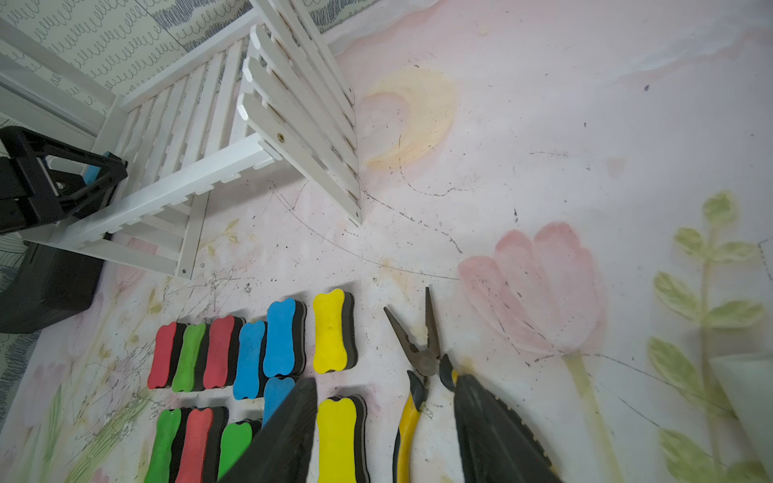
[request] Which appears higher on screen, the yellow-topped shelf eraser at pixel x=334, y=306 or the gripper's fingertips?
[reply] the yellow-topped shelf eraser at pixel x=334, y=306
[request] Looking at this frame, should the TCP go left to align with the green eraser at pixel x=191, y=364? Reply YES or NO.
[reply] YES
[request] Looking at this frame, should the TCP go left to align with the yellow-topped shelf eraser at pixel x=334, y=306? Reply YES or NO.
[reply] YES
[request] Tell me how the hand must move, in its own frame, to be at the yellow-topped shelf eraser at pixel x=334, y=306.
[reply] left 4.9 centimetres, down 8.9 centimetres and forward 14.8 centimetres
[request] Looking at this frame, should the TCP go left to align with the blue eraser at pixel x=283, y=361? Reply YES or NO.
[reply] YES
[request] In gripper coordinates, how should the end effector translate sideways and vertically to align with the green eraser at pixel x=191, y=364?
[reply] left 22.5 centimetres and down 17.9 centimetres
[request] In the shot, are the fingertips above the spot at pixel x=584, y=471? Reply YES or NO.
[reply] YES
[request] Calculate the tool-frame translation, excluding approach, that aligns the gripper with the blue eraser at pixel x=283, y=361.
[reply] left 10.1 centimetres and down 13.7 centimetres
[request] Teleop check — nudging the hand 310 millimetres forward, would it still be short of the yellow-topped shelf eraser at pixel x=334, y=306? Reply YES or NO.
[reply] NO
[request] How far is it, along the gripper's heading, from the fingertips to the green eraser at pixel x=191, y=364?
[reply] 15.6 centimetres
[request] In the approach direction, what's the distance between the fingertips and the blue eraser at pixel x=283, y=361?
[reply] 12.7 centimetres
